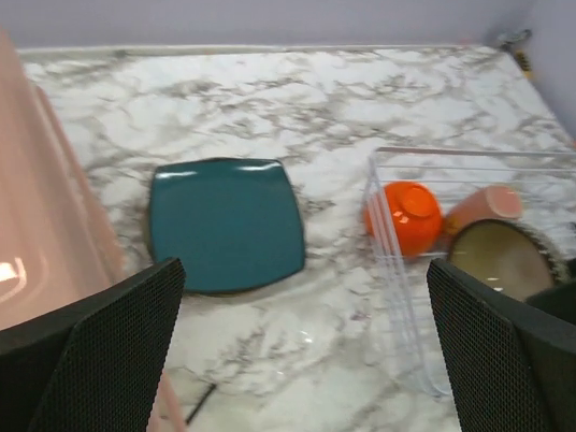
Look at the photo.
Prompt: How much do the fingers need to go left or right to get in line with the teal plate located at <224, 214>?
Response: In the left-right direction, the teal plate located at <224, 214> is displaced from the claw by 119 mm left.

Prompt: Given the gripper's current pointing direction, how far ahead of the fingertips is the teal plate located at <224, 214>?
Response: The fingertips would draw even with the teal plate located at <224, 214> after a forward move of 261 mm.

